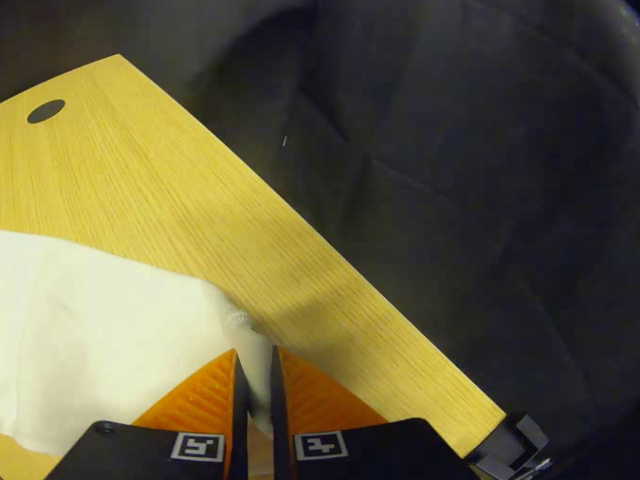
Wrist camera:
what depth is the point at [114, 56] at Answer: About 30.9 cm.
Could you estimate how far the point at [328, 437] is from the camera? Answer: About 7.1 cm.
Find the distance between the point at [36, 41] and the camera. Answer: About 19.5 cm.
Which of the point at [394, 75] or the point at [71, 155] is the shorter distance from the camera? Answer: The point at [71, 155].
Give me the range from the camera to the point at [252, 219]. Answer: About 18.5 cm.
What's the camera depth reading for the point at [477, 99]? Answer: About 34.2 cm.
